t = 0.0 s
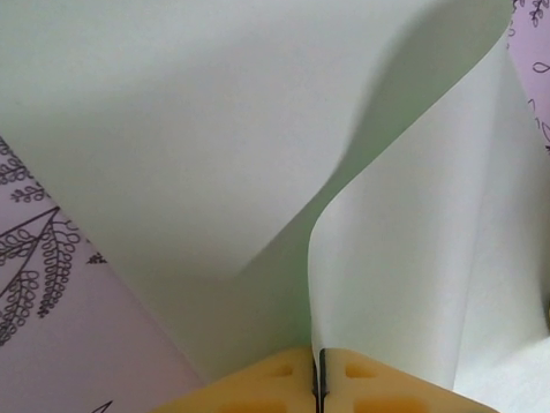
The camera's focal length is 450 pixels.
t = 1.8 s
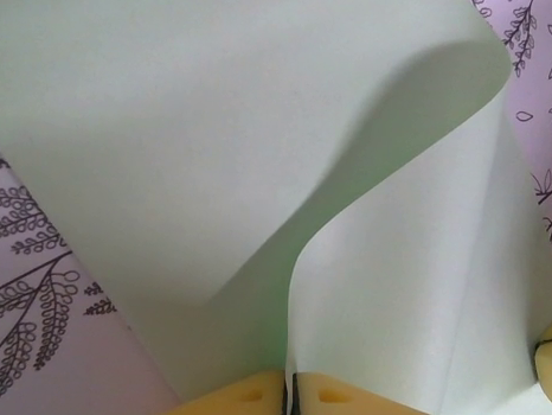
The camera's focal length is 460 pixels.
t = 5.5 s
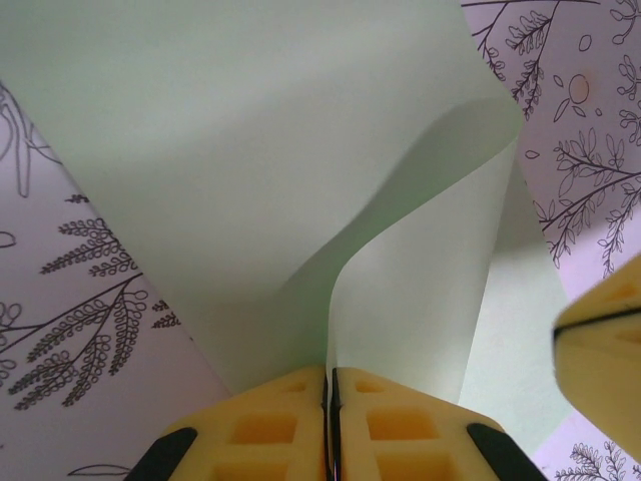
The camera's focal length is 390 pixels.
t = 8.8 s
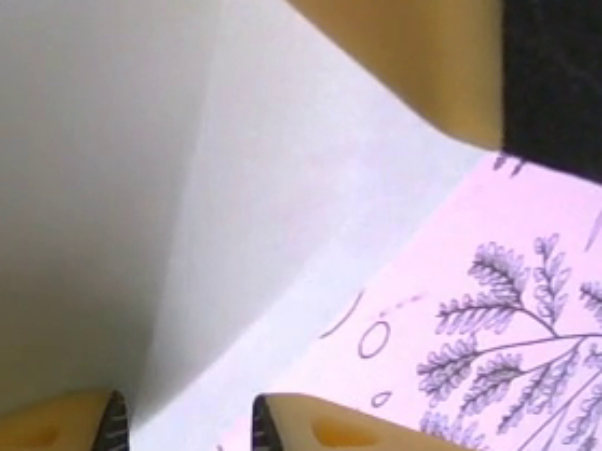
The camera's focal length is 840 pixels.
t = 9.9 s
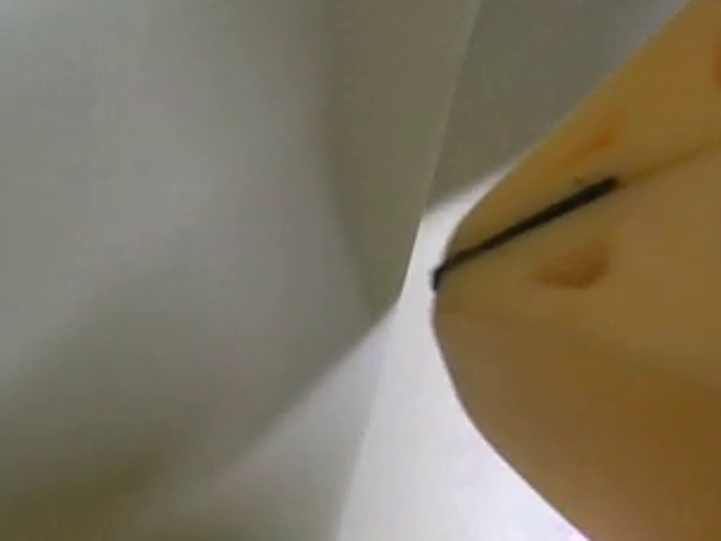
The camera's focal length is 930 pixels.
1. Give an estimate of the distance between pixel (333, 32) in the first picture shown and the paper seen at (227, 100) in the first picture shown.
I get 2.6 centimeters.
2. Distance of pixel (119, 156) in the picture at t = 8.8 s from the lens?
About 8.7 centimeters.
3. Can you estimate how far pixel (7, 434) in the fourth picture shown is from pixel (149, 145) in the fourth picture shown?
It's about 3.2 centimeters.
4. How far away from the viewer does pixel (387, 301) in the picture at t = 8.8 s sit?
Approximately 13.0 centimeters.
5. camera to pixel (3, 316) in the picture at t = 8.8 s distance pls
Somewhere near 8.3 centimeters.
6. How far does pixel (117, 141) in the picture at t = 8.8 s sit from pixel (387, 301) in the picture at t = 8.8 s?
My estimate is 5.8 centimeters.
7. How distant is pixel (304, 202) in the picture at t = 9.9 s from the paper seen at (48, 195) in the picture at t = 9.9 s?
About 2.3 centimeters, straight-line.
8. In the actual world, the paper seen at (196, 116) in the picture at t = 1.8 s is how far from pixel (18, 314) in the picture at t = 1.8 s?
My estimate is 4.5 centimeters.
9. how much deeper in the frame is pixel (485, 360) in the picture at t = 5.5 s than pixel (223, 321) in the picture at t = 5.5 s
Pixel (485, 360) in the picture at t = 5.5 s is 3.1 centimeters farther back.
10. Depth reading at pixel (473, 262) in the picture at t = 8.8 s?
About 14.3 centimeters.
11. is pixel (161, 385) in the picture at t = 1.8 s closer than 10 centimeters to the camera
yep
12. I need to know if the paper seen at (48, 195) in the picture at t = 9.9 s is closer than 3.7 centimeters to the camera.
nope
